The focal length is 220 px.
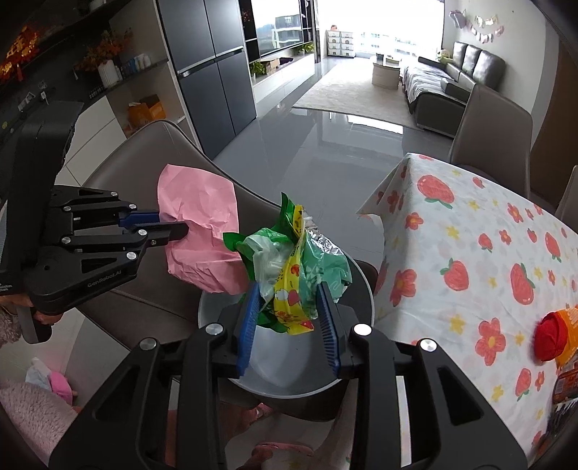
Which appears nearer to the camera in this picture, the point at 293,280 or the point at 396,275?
the point at 293,280

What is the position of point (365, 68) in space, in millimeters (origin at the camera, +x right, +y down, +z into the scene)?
(1475, -3149, 3221)

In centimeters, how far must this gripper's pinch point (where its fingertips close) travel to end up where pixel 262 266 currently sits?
2.5

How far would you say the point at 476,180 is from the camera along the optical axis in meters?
0.342

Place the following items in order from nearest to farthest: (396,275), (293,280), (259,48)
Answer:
(293,280) < (396,275) < (259,48)

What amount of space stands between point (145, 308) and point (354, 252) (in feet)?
3.293

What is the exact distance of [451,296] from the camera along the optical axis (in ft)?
0.741

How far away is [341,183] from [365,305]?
1.272 m

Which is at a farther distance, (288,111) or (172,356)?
(288,111)

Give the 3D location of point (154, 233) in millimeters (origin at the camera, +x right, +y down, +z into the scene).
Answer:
(-105, 0, 150)

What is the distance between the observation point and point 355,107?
211.1 cm

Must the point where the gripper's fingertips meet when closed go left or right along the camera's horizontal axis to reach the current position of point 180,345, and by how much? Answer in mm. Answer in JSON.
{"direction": "left", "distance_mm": 43}

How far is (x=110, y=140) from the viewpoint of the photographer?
93.1cm

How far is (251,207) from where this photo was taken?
0.517 m

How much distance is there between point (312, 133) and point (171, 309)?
71.09 inches

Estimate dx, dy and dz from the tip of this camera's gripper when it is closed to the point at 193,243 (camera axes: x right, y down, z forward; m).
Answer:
(-0.086, -0.027, 0.057)

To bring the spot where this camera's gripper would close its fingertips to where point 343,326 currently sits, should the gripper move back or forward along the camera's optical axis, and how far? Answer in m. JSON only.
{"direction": "back", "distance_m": 0.044}

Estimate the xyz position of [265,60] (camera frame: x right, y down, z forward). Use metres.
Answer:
(-0.326, -2.438, 2.431)

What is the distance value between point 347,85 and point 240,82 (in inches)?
69.84

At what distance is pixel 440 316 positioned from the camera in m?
0.215

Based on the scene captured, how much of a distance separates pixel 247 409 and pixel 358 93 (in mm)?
3138

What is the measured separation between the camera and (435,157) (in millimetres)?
1544

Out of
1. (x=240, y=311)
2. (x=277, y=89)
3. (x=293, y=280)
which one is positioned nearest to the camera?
(x=240, y=311)

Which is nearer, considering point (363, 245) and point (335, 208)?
point (363, 245)

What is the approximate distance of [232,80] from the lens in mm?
1515

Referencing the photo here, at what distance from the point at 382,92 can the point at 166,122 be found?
10.055 feet

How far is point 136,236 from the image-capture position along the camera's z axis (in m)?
0.132
